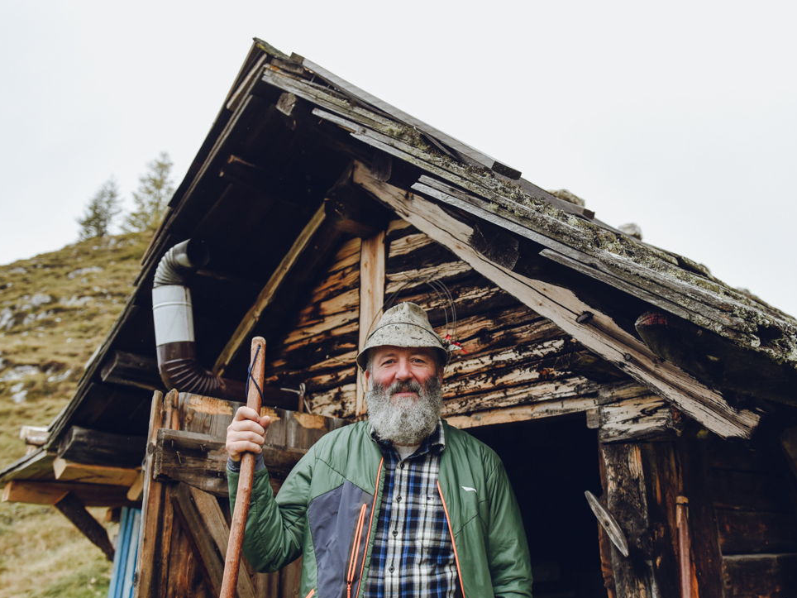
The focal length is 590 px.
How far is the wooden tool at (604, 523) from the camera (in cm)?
290.6
